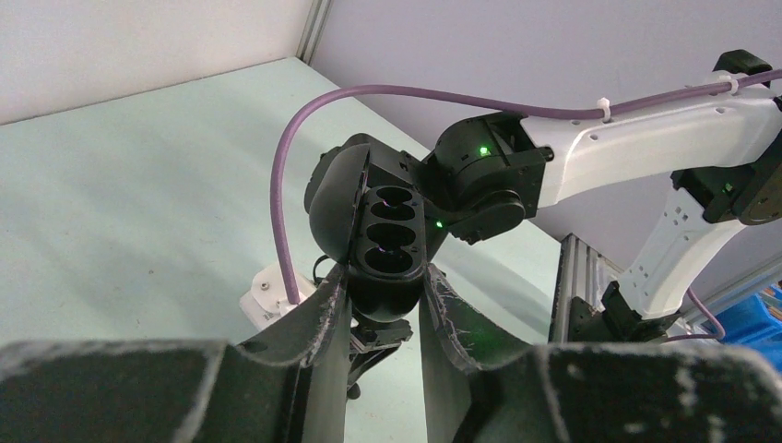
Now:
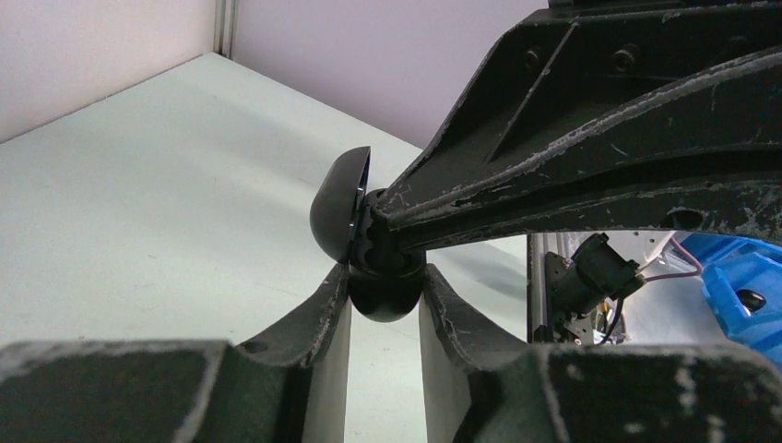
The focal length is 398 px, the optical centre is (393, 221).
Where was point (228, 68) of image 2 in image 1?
[306, 71]
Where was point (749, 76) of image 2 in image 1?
moved
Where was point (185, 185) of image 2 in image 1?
[255, 163]
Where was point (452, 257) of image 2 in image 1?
[483, 280]
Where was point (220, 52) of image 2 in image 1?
[302, 57]
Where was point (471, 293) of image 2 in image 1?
[496, 316]
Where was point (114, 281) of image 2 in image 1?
[184, 231]
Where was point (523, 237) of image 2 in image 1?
[552, 277]
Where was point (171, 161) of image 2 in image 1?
[246, 140]
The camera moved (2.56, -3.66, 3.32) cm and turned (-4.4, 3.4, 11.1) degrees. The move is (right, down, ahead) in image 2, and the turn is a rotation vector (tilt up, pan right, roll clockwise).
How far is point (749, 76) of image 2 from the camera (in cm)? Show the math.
Match in image 1: it moved, so can't triangulate
Depth by eye ≈ 7.6 cm
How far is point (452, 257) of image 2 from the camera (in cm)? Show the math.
Match in image 1: (483, 280)
Lens distortion: small
Without the rotation = (483, 280) rotated by (4.4, -3.4, -11.1) degrees = (465, 233)
Shift in y = 233 - 257 = -24 px
Pixels from centre = 233 - 221 = 12 px
Depth = (focal length · move down - pixels from centre · move ahead) / shift = (398 · (-3.66) - 12 · 3.32) / (-24) = (-1456.68 - 39.84) / (-24) = -1496.52 / (-24) = 62.4 cm
